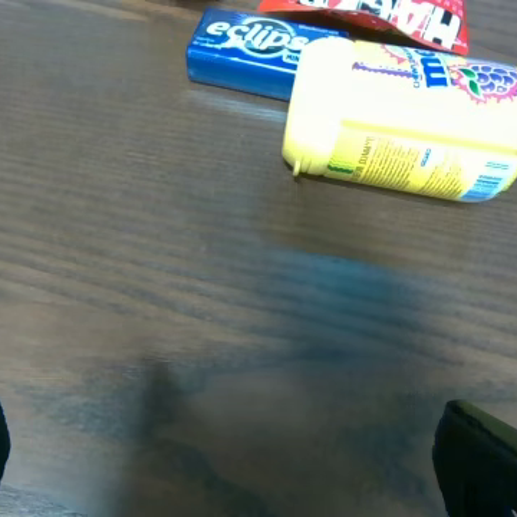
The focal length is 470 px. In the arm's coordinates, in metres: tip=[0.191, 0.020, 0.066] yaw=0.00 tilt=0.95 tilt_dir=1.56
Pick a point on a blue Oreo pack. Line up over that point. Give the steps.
Blue Oreo pack: at (247, 45)
Spot straight below the gripper: (211, 460)
Gap right in the picture: about 0.015 m
Gap up in the picture: about 0.188 m
Picture right, in the arm's axes = (cos(yaw), sin(yaw)) = (cos(0.00), sin(0.00)) = (1.000, 0.000)
Picture up, in the arm's axes = (-sin(yaw), cos(yaw)) = (0.000, 1.000)
Move = gap right * picture right + gap up * picture up = 0.015 * (1.000, 0.000) + 0.188 * (0.000, 1.000) = (0.015, 0.188) m
Target = tip + move = (0.191, 0.020) + (0.015, 0.188) = (0.206, 0.208) m
Length of the move = sqrt(0.015^2 + 0.188^2) = 0.189 m
Lined up before the move (within 0.02 m)? 0.189 >= 0.02, so no
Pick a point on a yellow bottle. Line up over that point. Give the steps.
Yellow bottle: at (412, 121)
Spot straight below the gripper: (211, 460)
Gap right in the picture: about 0.073 m
Gap up in the picture: about 0.113 m
Picture right, in the arm's axes = (cos(yaw), sin(yaw)) = (cos(0.00), sin(0.00)) = (1.000, 0.000)
Picture up, in the arm's axes = (-sin(yaw), cos(yaw)) = (0.000, 1.000)
Move = gap right * picture right + gap up * picture up = 0.073 * (1.000, 0.000) + 0.113 * (0.000, 1.000) = (0.073, 0.113) m
Target = tip + move = (0.191, 0.020) + (0.073, 0.113) = (0.264, 0.133) m
Length of the move = sqrt(0.073^2 + 0.113^2) = 0.135 m
Lined up before the move (within 0.02 m)? 0.135 >= 0.02, so no
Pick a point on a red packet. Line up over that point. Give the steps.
Red packet: at (430, 20)
Spot straight below the gripper: (211, 460)
Gap right in the picture: about 0.112 m
Gap up in the picture: about 0.214 m
Picture right, in the arm's axes = (cos(yaw), sin(yaw)) = (cos(0.00), sin(0.00)) = (1.000, 0.000)
Picture up, in the arm's axes = (-sin(yaw), cos(yaw)) = (0.000, 1.000)
Move = gap right * picture right + gap up * picture up = 0.112 * (1.000, 0.000) + 0.214 * (0.000, 1.000) = (0.112, 0.214) m
Target = tip + move = (0.191, 0.020) + (0.112, 0.214) = (0.303, 0.234) m
Length of the move = sqrt(0.112^2 + 0.214^2) = 0.242 m
Lined up before the move (within 0.02 m)? 0.242 >= 0.02, so no
